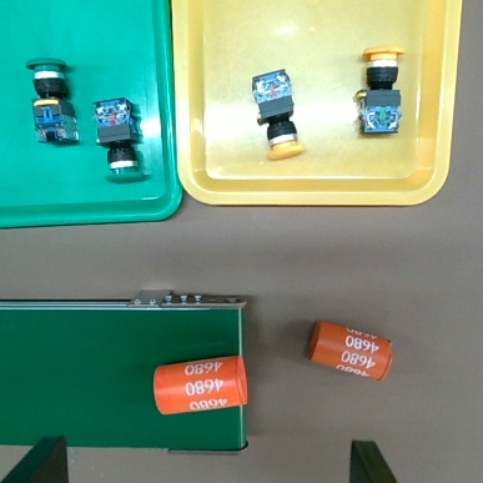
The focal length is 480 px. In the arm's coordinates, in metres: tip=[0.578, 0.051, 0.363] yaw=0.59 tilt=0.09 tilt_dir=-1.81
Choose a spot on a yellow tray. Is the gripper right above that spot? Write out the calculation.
Yellow tray: at (240, 28)
Where the gripper would land: (253, 272)
Offset right in the picture ≈ -0.011 m
Offset up in the picture ≈ 0.247 m
Picture right, in the arm's axes = (cos(yaw), sin(yaw)) = (cos(0.59), sin(0.59)) = (0.831, 0.556)
Picture up, in the arm's axes = (-sin(yaw), cos(yaw)) = (-0.556, 0.831)
Move = offset right × picture right + offset up × picture up = -0.011 × (0.831, 0.556) + 0.247 × (-0.556, 0.831) = (-0.146, 0.199) m
New position = tip + move = (0.578, 0.051) + (-0.146, 0.199) = (0.432, 0.250) m
Length of the move = √((-0.146)² + 0.199²) = 0.247 m
Lined up (within 0.02 m)? 0.247 ≥ 0.02, so no
